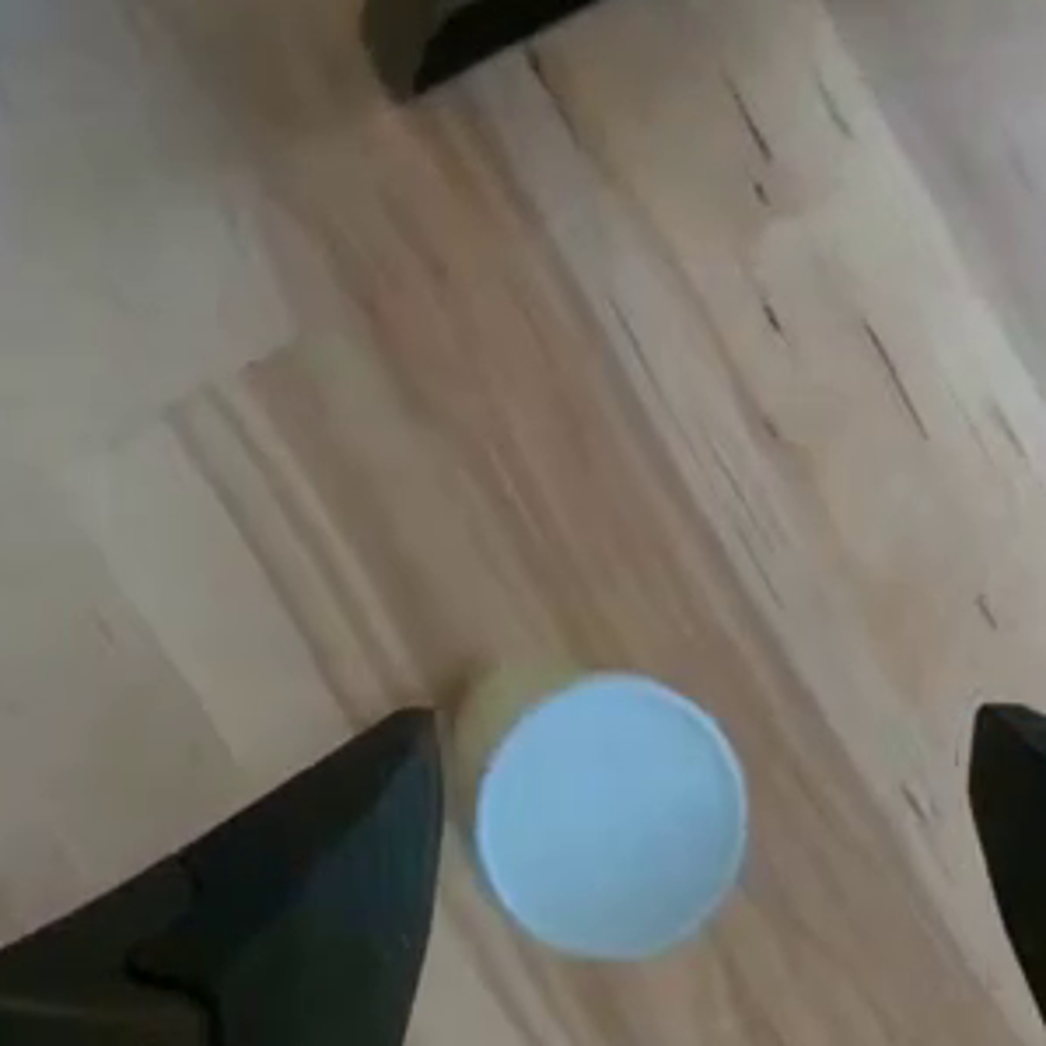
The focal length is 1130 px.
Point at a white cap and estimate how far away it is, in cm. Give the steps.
Position in the image: (613, 806)
Opposite edges: (612, 676), (612, 956)
Apparent size = 956 - 676 = 280 px
Actual size ≈ 2.6 cm
Depth = focal length * actual size / apparent size = 1130 * 2.6 / 280 = 10.5 cm
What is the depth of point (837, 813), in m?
0.174
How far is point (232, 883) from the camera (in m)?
0.069
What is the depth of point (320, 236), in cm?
15.6
